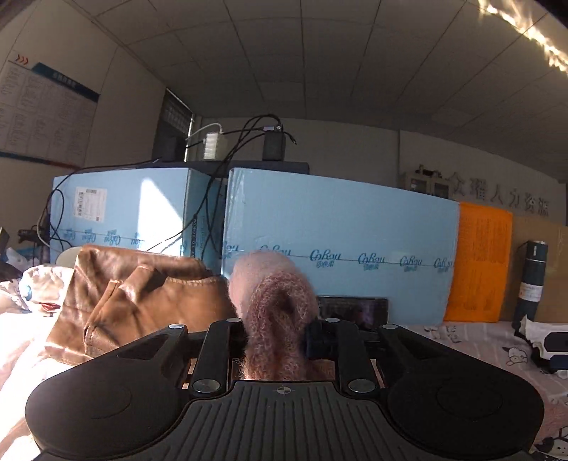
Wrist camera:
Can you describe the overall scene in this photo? This is an indoor room with a panelled ceiling and pale walls, seen from behind a dark gripper. Large light blue boxes with repeated lettering stand at the back, with black cables draped over them. Brown material lies on the left, and a patterned cloth covers the surface on the right.
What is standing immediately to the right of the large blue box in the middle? It is an upright orange panel or box.
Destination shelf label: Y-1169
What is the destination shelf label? Y-1169
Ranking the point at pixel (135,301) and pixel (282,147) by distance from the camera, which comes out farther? pixel (282,147)
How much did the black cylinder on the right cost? I can't tell its price from the photo.
